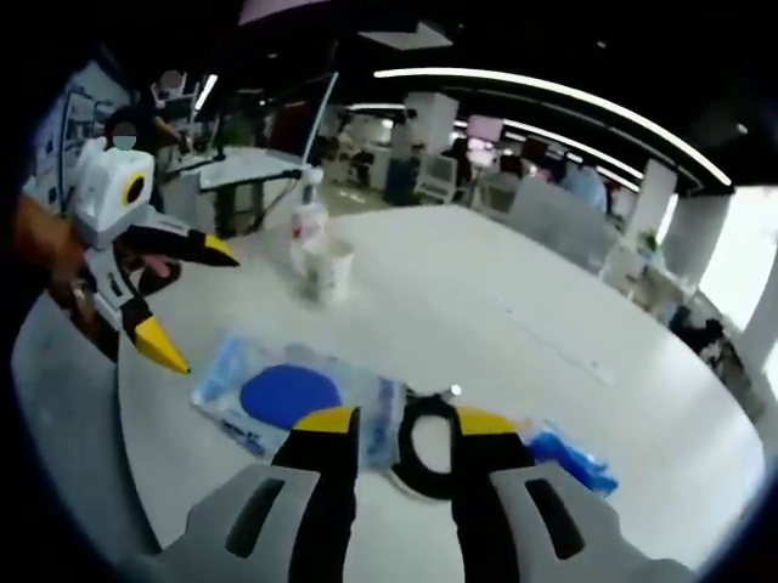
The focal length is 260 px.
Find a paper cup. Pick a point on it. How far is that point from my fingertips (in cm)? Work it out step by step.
Where the fingertips would meet: pixel (422, 401), depth: about 12.8 cm
Paper cup: pixel (328, 284), depth: about 34.8 cm
Forward = object depth - fingertip depth = 34.8 - 12.8 = 22.0 cm
Right of the fingertips: about -11.1 cm
Down from the fingertips: about -7.1 cm
Straight-line distance = sqrt(forward^2 + right^2 + down^2) = sqrt(22.0^2 + (-11.1)^2 + (-7.1)^2) = 25.6 cm
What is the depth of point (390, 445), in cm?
19.4
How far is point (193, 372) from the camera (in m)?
0.22
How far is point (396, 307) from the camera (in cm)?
39.5
